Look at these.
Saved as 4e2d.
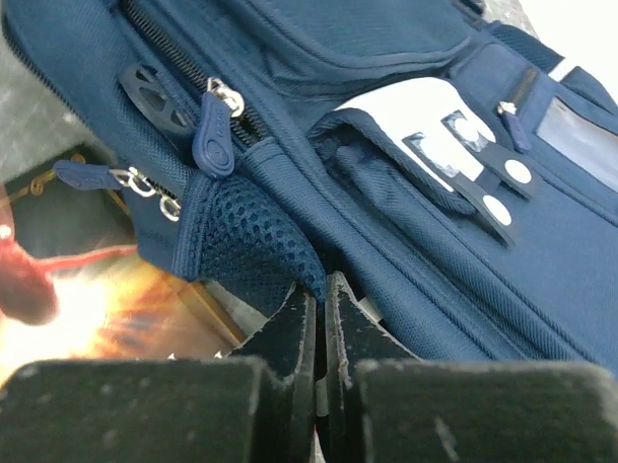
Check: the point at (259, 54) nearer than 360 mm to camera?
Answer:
yes
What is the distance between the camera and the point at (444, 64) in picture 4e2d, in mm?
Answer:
248
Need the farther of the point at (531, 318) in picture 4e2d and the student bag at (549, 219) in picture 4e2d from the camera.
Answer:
student bag at (549, 219) in picture 4e2d
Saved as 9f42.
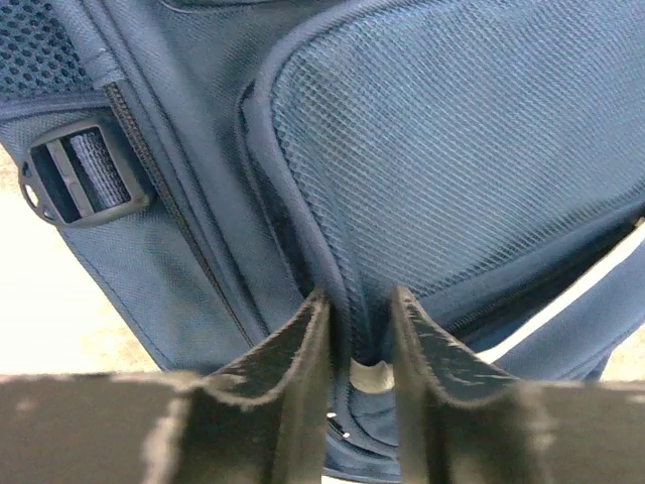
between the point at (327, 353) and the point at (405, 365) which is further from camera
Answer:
point at (327, 353)
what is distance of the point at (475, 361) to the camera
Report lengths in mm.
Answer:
83
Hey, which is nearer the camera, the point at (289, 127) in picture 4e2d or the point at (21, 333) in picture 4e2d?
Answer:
point at (289, 127) in picture 4e2d
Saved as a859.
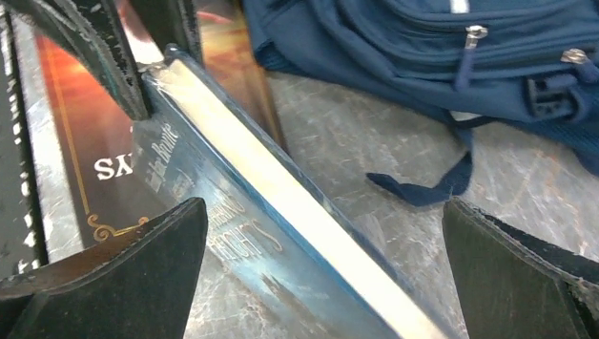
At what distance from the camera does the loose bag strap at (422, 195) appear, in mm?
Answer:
316
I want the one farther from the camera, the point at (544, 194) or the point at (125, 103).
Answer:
point at (544, 194)
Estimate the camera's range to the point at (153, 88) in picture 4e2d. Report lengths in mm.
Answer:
146
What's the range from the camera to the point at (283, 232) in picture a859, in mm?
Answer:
150
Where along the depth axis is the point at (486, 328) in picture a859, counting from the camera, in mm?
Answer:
106
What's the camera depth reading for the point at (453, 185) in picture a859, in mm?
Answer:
323
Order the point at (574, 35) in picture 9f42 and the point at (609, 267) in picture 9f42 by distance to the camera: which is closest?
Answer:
point at (574, 35) in picture 9f42
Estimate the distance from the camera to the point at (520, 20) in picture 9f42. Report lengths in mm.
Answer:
128
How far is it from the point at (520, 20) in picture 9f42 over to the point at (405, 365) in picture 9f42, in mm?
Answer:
109
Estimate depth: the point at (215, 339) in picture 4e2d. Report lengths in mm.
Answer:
282
